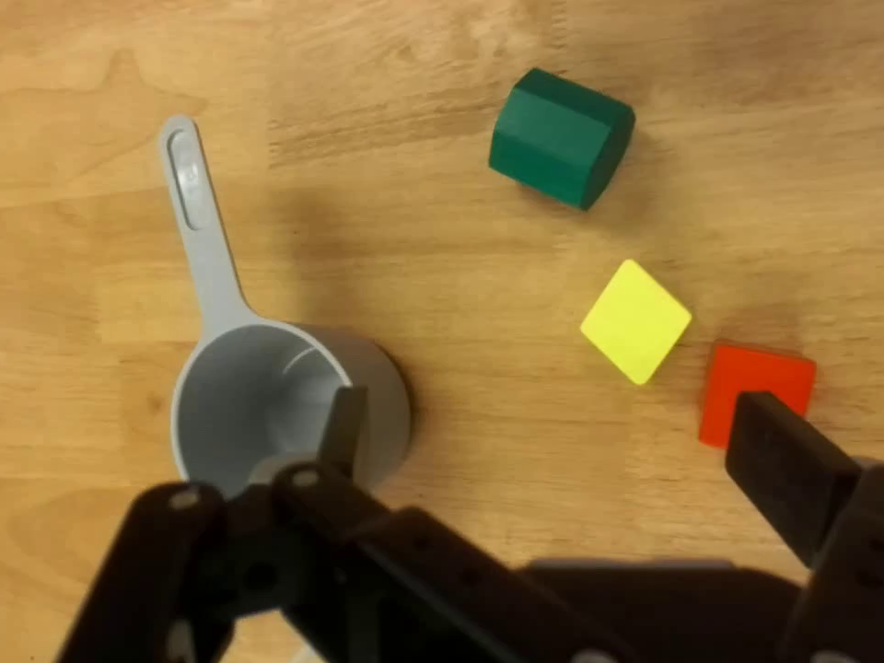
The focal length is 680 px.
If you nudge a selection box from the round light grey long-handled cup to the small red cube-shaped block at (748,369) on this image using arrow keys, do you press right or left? right
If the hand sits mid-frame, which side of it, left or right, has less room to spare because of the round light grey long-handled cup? left
